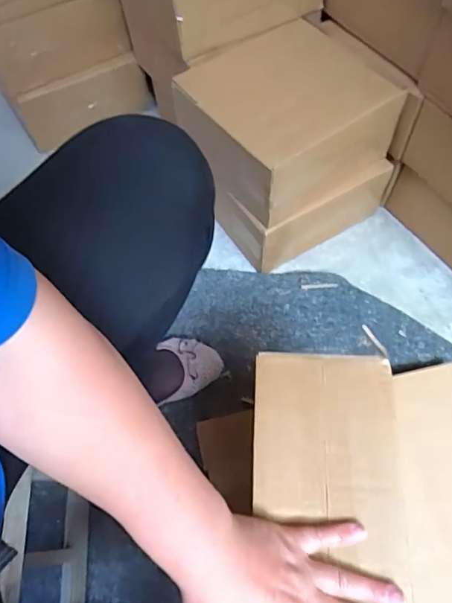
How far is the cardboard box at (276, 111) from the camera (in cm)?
71.4
